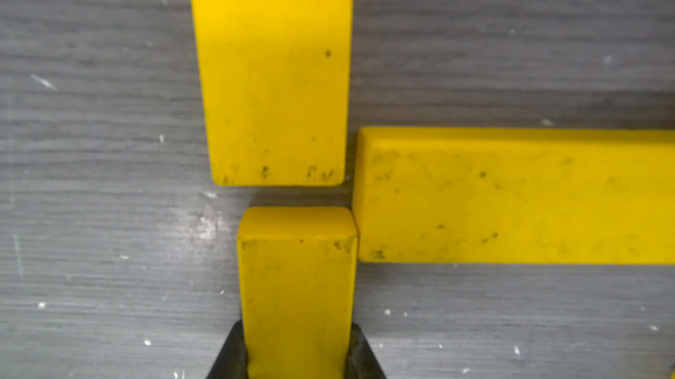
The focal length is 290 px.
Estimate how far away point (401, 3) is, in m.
0.062
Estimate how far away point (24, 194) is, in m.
0.080
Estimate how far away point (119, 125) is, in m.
0.073
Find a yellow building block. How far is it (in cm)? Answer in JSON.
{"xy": [297, 245], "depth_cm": 6.9}
